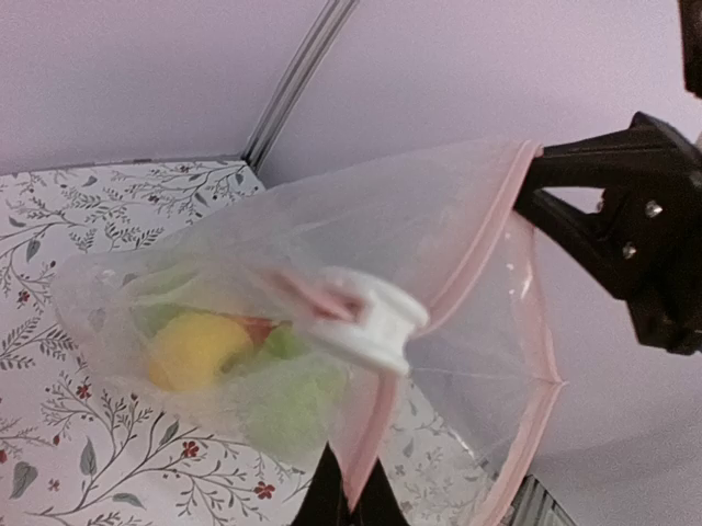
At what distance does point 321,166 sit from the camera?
59.3cm

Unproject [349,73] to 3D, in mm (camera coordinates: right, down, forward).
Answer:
(2, -286, 532)

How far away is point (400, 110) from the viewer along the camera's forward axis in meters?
0.497

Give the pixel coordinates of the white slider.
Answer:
[372, 318]

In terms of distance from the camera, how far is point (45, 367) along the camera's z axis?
24.1 cm

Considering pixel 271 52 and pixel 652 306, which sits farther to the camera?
pixel 271 52

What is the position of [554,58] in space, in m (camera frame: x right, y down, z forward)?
(0.250, -0.242, 0.361)

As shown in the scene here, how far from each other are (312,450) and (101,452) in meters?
0.190

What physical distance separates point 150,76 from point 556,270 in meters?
0.572

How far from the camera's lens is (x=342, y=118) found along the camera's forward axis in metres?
0.554

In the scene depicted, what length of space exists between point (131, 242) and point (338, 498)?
408 mm

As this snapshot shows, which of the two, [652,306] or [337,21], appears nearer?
[652,306]

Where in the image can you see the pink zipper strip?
[378, 421]

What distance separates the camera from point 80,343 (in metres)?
0.275

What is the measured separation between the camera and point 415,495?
0.346m

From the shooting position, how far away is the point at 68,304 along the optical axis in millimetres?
289

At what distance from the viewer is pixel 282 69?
54.9cm

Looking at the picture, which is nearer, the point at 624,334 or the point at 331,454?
the point at 331,454

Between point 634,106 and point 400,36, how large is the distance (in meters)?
0.329
